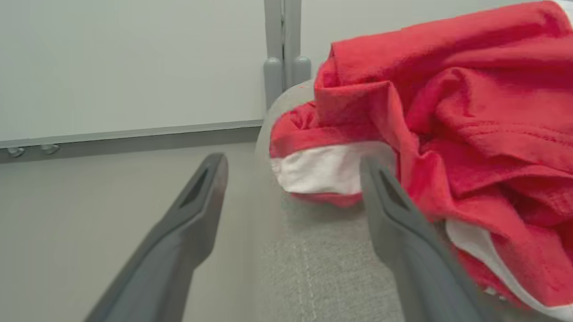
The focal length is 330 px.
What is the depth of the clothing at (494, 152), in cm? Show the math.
Real span ≈ 14.1 cm
Edge pixels: (492, 288), (497, 9)
Span in the image = √((497 - 492)² + (288 - 9)²) = 279 px
Distance = focal length · real span / span in the image = 330 · 14.1 / 279 = 16.7 cm
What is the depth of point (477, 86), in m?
0.170
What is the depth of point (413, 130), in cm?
20.5
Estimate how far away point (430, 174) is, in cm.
17.3
